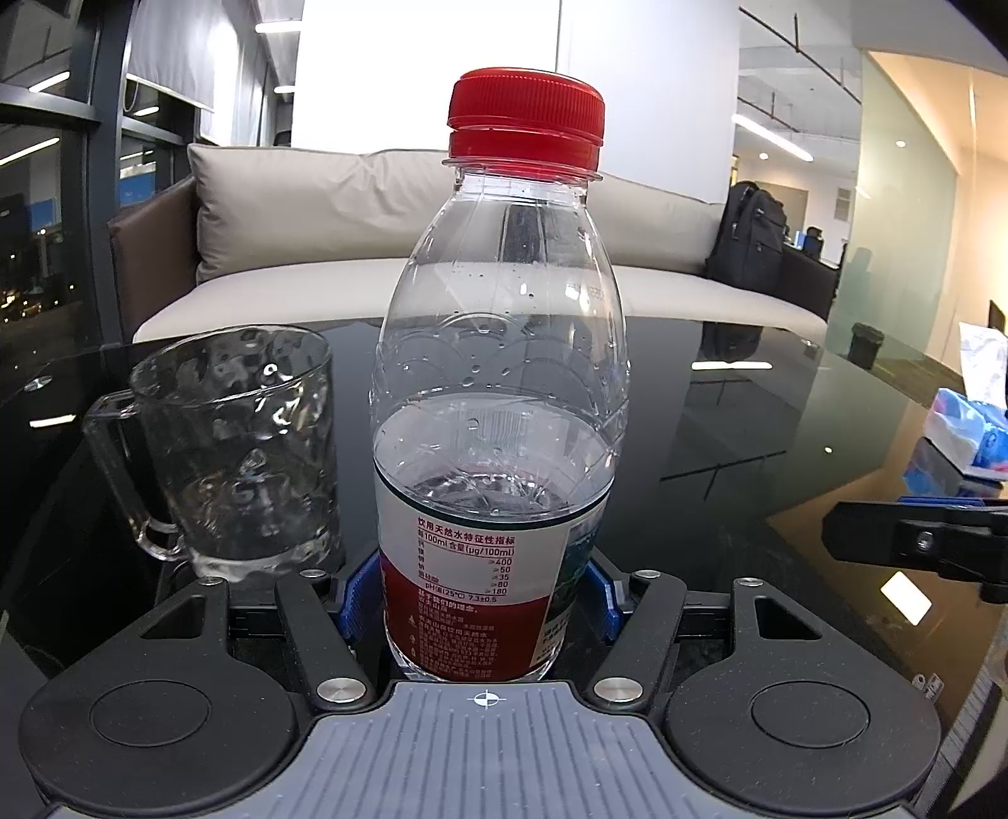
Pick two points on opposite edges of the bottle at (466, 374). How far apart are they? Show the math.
True size ≈ 5.5 cm
Endpoints: (373, 374), (629, 374)
Apparent size = 629 − 373 = 256 px
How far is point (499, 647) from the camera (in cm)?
11.1
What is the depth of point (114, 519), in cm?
20.8
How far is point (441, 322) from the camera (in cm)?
8.7
